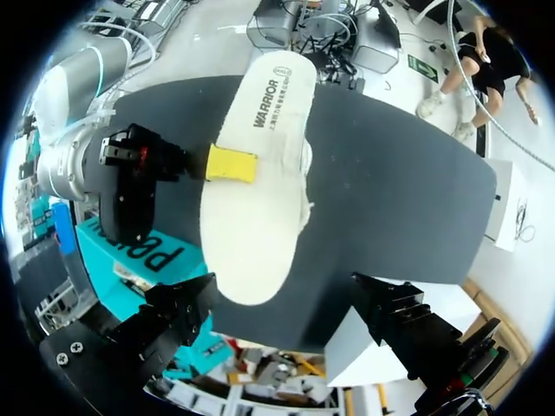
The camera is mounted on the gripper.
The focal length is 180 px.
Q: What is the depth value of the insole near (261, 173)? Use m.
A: Depth: 0.143 m.
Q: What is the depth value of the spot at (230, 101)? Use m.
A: Depth: 0.289 m.
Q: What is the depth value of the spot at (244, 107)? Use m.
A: Depth: 0.135 m.
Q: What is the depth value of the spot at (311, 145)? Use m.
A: Depth: 0.299 m.
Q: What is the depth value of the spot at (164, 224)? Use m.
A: Depth: 0.375 m.
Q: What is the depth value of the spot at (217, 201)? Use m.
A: Depth: 0.143 m.
